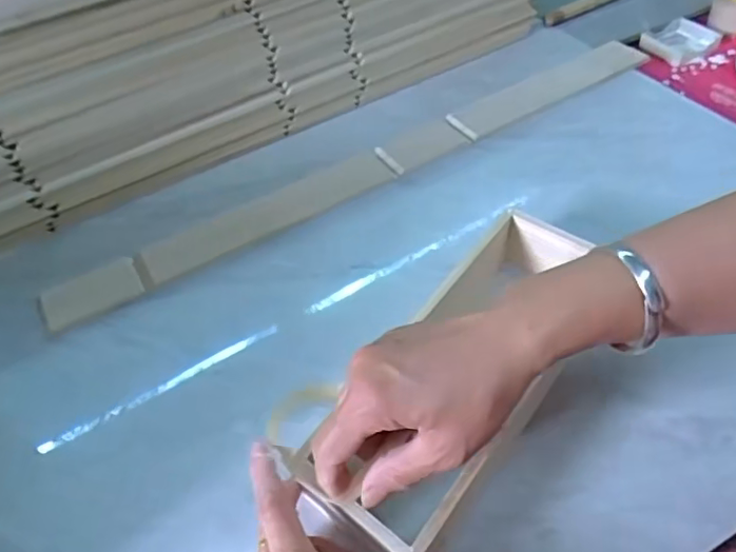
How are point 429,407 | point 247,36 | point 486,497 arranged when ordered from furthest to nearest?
point 247,36 > point 486,497 > point 429,407

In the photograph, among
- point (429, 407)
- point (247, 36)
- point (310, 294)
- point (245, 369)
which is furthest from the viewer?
point (247, 36)

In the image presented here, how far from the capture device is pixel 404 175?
25.02 inches

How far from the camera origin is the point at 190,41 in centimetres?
59.1

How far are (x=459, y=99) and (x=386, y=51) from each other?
0.107 metres

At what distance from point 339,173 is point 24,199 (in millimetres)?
320

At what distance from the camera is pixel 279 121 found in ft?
2.310

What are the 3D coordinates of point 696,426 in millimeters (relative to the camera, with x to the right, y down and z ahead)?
(234, 107, 421)

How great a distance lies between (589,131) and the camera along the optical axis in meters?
0.667

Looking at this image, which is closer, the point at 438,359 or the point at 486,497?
the point at 438,359

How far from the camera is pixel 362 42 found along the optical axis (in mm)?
703

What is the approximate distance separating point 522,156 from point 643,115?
156mm

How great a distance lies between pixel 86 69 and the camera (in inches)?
22.18

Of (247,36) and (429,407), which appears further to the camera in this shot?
(247,36)

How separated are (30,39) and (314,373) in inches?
15.28

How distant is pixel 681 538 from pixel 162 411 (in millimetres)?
381

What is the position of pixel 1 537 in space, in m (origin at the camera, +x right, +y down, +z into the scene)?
(-0.257, 0.184, 0.414)

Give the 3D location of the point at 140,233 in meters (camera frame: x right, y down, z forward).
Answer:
(-0.237, -0.045, 0.617)

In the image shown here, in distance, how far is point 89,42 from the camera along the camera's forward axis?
0.548 metres

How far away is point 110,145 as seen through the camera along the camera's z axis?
0.620 metres

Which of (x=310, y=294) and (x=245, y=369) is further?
(x=310, y=294)

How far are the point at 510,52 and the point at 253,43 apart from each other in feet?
1.172

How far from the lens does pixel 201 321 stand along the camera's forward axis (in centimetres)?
52.8
